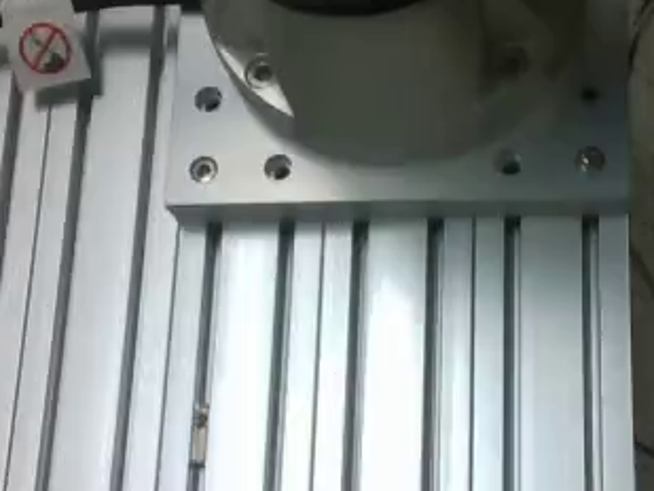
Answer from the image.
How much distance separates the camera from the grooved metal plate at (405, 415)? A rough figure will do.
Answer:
19 inches
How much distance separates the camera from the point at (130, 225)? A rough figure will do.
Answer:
21 inches
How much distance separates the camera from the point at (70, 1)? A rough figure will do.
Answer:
21 inches
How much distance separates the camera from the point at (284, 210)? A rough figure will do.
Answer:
20 inches
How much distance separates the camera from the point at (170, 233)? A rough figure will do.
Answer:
21 inches
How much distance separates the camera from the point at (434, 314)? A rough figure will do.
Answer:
20 inches
